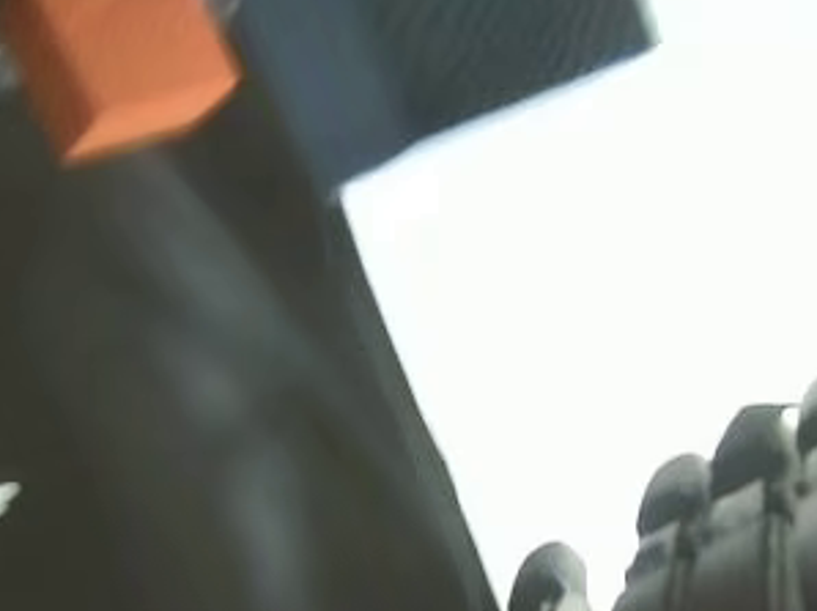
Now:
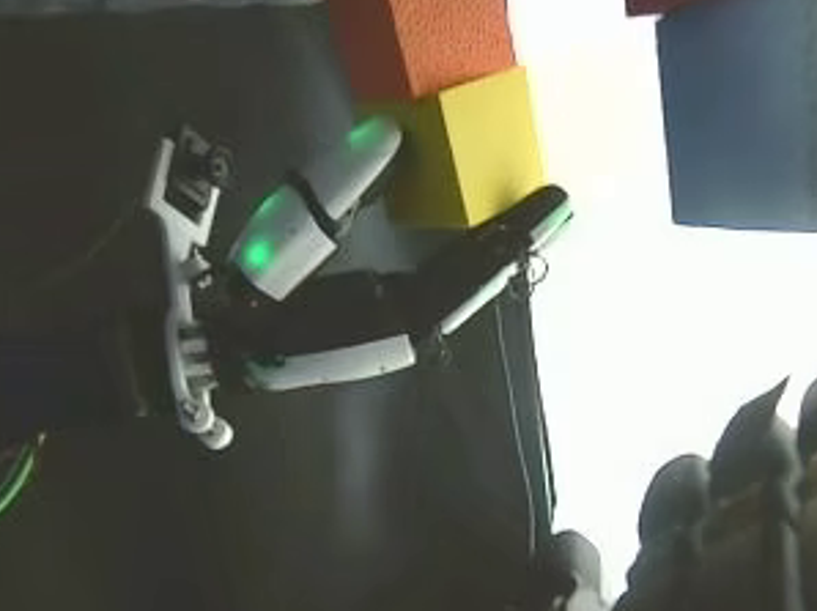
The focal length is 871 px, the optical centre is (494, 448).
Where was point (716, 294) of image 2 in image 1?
[566, 287]
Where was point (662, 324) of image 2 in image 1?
[520, 336]
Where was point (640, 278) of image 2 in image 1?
[483, 289]
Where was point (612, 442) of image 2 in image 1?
[508, 480]
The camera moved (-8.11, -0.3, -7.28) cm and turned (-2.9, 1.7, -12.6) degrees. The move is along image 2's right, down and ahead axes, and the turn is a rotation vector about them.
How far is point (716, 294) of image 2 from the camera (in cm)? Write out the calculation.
Match in image 1: (566, 287)
Lens distortion: small
Corrected for the turn = (566, 287) rotated by (2.9, -1.7, 12.6) degrees = (579, 259)
Parallax in x = 579 - 716 = -137 px
Pixels from centre = 579 - 494 = 85 px
Depth = (focal length * move right - pixels from centre * move ahead) / parallax = (871 * (-8.11) - 85 * (-7.28)) / (-137) = (-7063.81 - (-618.8)) / (-137) = -6445.01 / (-137) = 47.0 cm
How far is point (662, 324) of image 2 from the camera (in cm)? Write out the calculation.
Match in image 1: (520, 336)
Lens distortion: small
Corrected for the turn = (520, 336) rotated by (2.9, -1.7, 12.6) degrees = (523, 297)
Parallax in x = 523 - 662 = -139 px
Pixels from centre = 523 - 494 = 29 px
Depth = (focal length * move right - pixels from centre * move ahead) / parallax = (871 * (-8.11) - 29 * (-7.28)) / (-139) = (-7063.81 - (-211.12)) / (-139) = -6852.69 / (-139) = 49.3 cm
